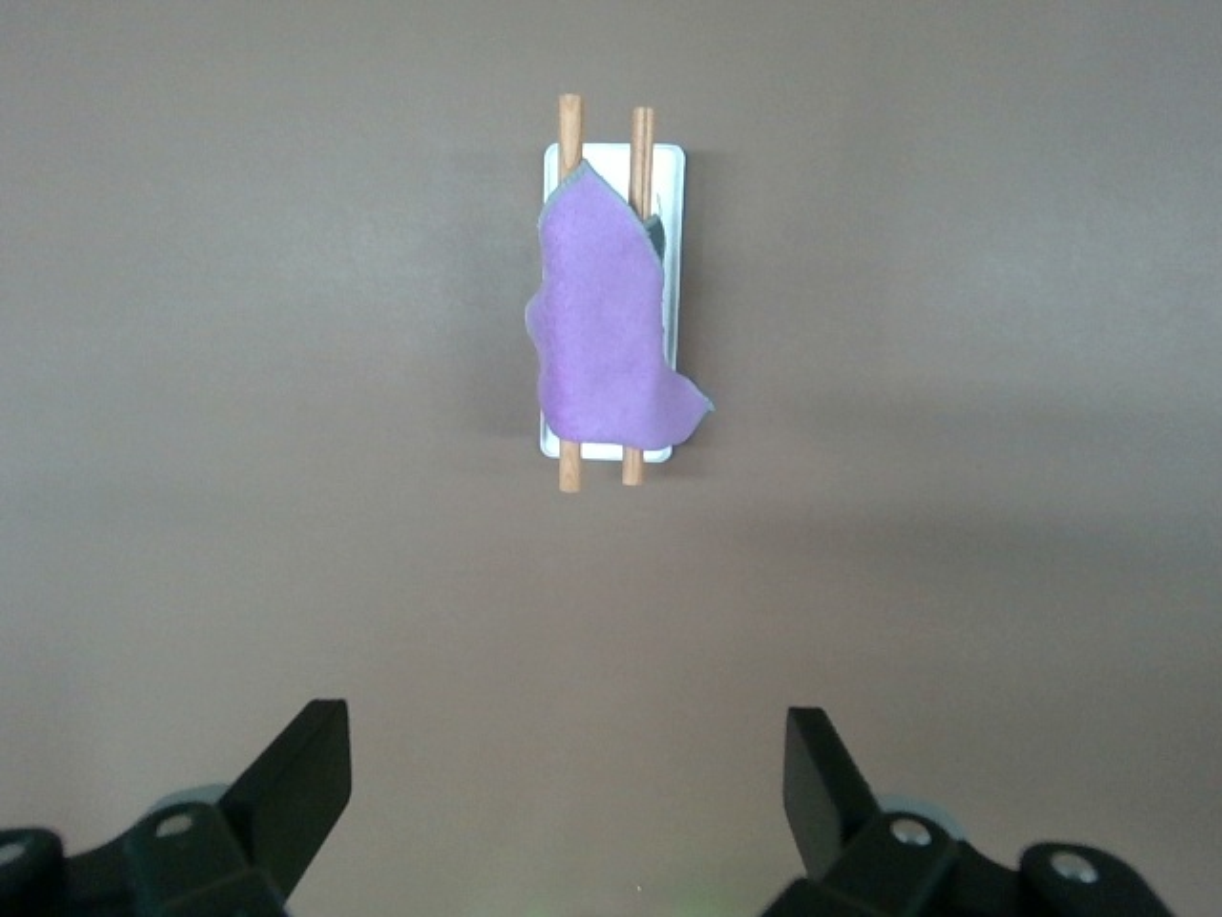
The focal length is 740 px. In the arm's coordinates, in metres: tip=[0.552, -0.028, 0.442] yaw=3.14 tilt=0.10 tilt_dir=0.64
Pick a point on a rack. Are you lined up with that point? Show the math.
Rack: at (568, 470)
Spot straight below the gripper: (649, 463)
Gap right in the image ≈ -0.047 m
Gap up in the image ≈ 0.013 m
Image right, in the arm's axes = (cos(yaw), sin(yaw)) = (cos(3.14), sin(3.14)) = (-1.000, 0.002)
Image up, in the arm's axes = (-sin(yaw), cos(yaw)) = (-0.002, -1.000)
Move = gap right × image right + gap up × image up = -0.047 × (-1.000, 0.002) + 0.013 × (-0.002, -1.000) = (0.047, -0.013) m
New position = tip + move = (0.552, -0.028) + (0.047, -0.013) = (0.599, -0.041) m
Length of the move = √(0.047² + (-0.013)²) = 0.049 m
Lined up (within 0.02 m)? 0.049 ≥ 0.02, so no
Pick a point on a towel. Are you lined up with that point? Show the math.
Towel: at (602, 316)
Spot straight below the gripper: (649, 463)
Gap right in the image ≈ -0.022 m
Gap up in the image ≈ 0.109 m
Image right, in the arm's axes = (cos(yaw), sin(yaw)) = (cos(3.14), sin(3.14)) = (-1.000, 0.002)
Image up, in the arm's axes = (-sin(yaw), cos(yaw)) = (-0.002, -1.000)
Move = gap right × image right + gap up × image up = -0.022 × (-1.000, 0.002) + 0.109 × (-0.002, -1.000) = (0.022, -0.109) m
New position = tip + move = (0.552, -0.028) + (0.022, -0.109) = (0.574, -0.137) m
Length of the move = √(0.022² + (-0.109)²) = 0.111 m
Lined up (within 0.02 m)? 0.111 ≥ 0.02, so no
